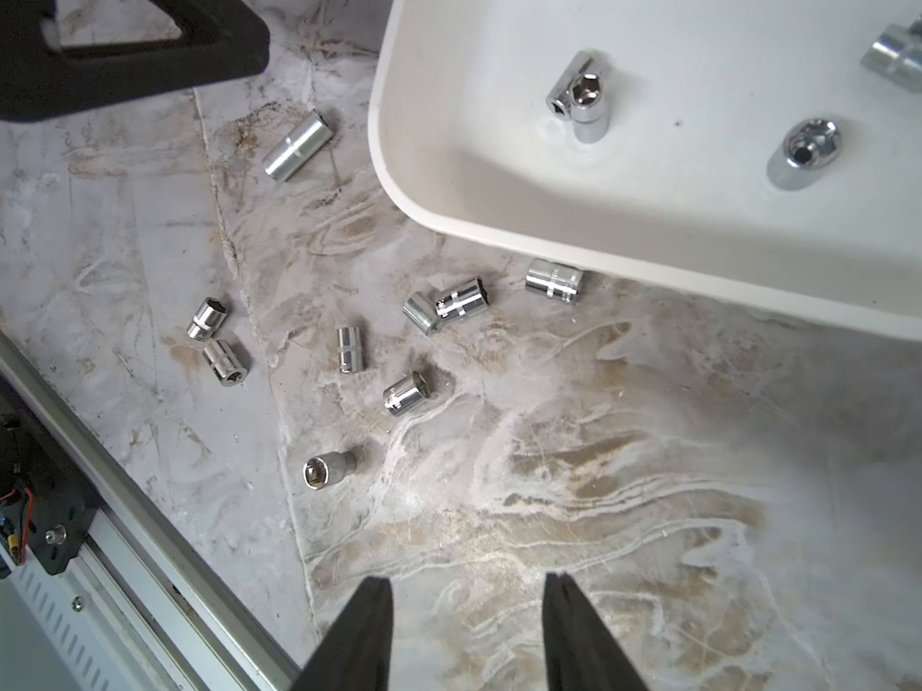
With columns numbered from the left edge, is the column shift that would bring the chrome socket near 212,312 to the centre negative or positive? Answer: positive
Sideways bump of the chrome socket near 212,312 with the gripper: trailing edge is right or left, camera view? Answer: right
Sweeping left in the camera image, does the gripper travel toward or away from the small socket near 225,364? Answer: toward
